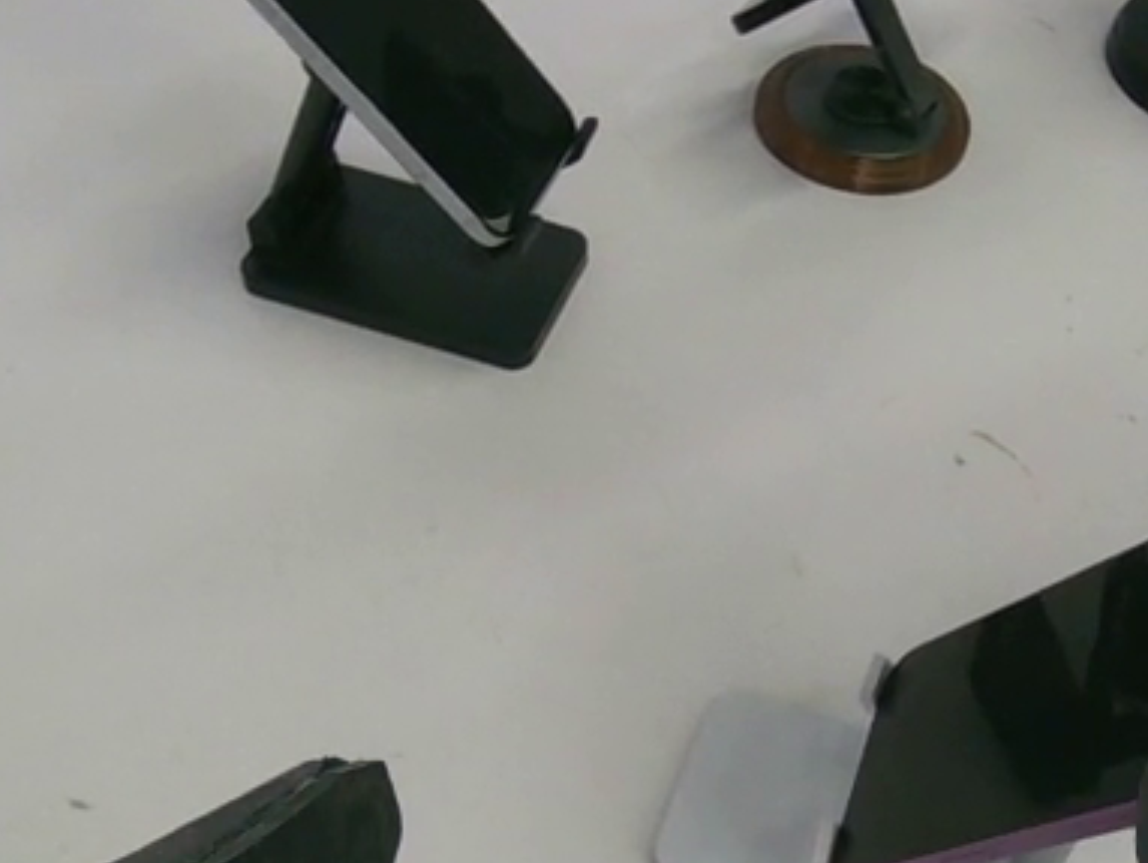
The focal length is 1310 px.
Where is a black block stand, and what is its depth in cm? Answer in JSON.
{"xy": [356, 254], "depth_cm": 48.6}
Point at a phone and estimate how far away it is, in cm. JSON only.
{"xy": [1146, 666], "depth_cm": 27.1}
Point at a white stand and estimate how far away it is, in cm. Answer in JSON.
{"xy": [773, 750], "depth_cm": 40.3}
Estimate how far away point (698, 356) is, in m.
0.49
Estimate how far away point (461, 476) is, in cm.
44.8
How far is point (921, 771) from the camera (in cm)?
32.2
